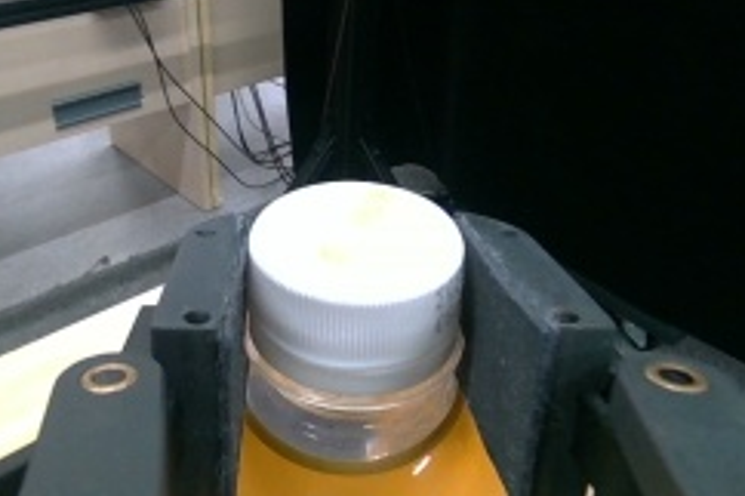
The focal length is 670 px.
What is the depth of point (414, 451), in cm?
8.3
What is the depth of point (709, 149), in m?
1.155
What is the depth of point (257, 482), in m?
0.086
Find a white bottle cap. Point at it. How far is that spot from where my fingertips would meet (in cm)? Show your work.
Where the fingertips would meet: at (342, 269), depth ≈ 11.2 cm
White bottle cap: at (355, 244), depth ≈ 8.4 cm
Ahead = object depth − fingertip depth = 8.4 − 11.2 = -2.8 cm
Right of the fingertips ≈ -0.1 cm
Down from the fingertips ≈ -0.5 cm
Total distance = √(ahead² + right² + down²) = √((-2.8)² + (-0.1)² + (-0.5)²) = 2.8 cm
